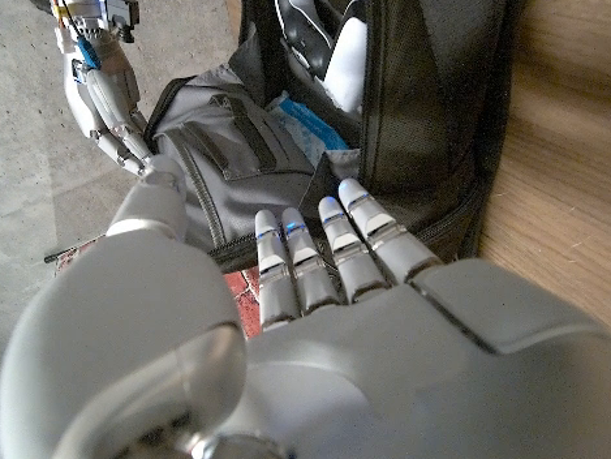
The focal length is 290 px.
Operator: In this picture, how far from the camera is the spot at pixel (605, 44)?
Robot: It's about 0.192 m away.
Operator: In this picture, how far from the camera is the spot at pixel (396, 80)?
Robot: It's about 0.178 m away.
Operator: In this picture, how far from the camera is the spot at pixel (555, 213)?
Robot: It's about 0.252 m away.
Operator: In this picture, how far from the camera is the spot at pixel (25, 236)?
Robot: It's about 0.899 m away.
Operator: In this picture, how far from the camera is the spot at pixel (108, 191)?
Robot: It's about 0.960 m away.
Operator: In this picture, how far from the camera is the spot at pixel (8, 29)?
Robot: It's about 0.641 m away.
